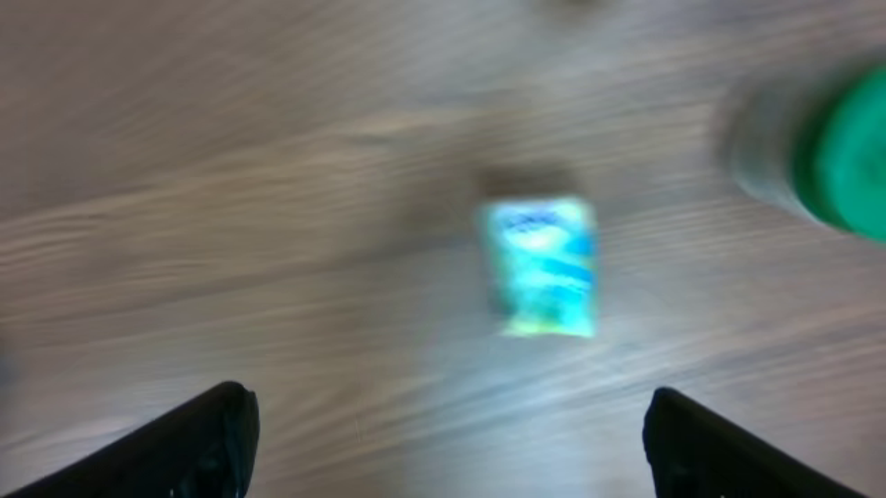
Is the closest approach of the TCP's axis to the green packet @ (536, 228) within 1 inch? Write 1 for yes and 0 for no. 0
If I'm looking through this camera, how far away is the green packet? Give it in inches. 8.8
